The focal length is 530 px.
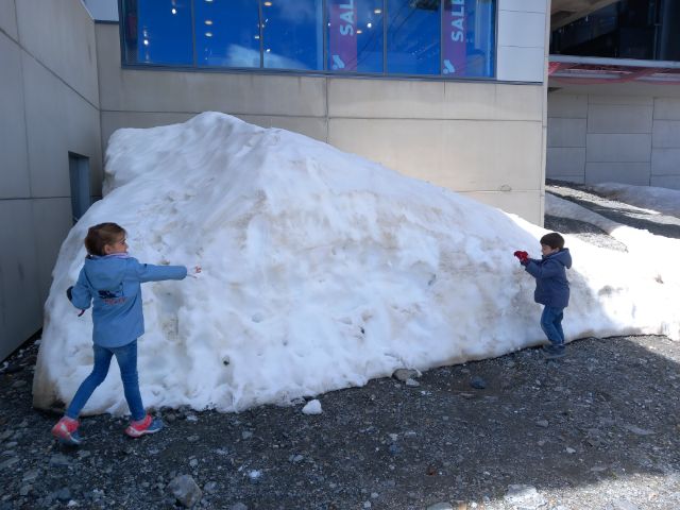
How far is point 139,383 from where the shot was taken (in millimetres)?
4121

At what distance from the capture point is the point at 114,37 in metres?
9.20

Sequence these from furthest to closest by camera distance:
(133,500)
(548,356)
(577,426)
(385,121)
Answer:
(385,121)
(548,356)
(577,426)
(133,500)

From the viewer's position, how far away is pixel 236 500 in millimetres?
3064

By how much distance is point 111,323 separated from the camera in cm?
346

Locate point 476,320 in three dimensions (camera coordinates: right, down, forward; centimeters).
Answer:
(135, 65, 523)

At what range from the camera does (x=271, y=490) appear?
10.4 feet

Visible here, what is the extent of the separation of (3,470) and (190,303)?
66.2 inches

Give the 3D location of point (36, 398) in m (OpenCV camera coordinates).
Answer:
(-2.30, 1.09, 4.02)

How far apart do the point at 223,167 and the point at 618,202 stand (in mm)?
16054

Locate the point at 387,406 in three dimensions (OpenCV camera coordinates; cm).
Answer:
(37, 119, 418)

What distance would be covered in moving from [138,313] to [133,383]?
18.5 inches

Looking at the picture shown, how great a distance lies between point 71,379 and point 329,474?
2138mm

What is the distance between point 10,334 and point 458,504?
4.44 metres

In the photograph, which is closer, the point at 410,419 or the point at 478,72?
the point at 410,419

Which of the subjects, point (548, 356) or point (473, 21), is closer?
point (548, 356)

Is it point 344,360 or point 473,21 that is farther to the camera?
point 473,21

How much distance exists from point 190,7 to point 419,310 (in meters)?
7.54

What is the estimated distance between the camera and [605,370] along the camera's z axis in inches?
194

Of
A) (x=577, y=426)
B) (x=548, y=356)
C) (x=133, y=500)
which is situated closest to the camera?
(x=133, y=500)

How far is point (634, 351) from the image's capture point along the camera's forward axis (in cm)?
544

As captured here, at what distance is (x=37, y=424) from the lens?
12.6ft

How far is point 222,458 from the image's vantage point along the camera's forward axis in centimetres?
346
